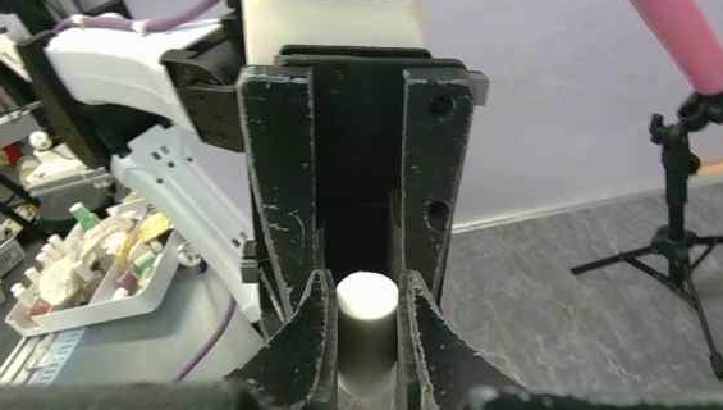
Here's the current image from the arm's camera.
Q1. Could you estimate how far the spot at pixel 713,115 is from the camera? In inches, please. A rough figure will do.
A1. 17 inches

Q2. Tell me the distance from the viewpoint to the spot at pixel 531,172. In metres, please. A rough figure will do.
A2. 0.78 metres

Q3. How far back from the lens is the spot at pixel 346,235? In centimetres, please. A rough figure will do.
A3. 20 centimetres

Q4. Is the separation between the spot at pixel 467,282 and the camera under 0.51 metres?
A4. No

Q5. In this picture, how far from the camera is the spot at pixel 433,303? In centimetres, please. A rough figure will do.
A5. 12 centimetres

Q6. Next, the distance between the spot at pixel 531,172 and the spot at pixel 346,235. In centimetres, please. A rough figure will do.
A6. 64 centimetres

